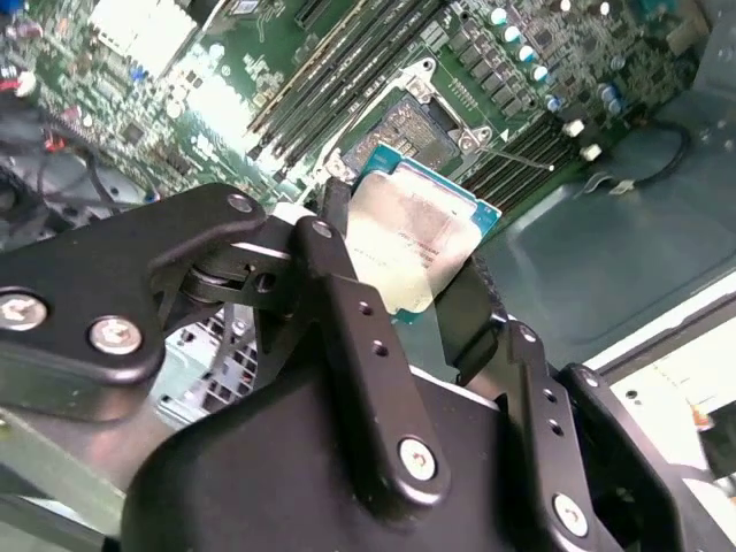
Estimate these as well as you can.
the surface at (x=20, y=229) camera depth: 9.8 in.
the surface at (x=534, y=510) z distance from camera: 2.7 in.
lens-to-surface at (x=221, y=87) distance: 10.9 in.
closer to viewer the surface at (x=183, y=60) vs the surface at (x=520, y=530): The surface at (x=520, y=530).
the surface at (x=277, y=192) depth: 12.3 in.
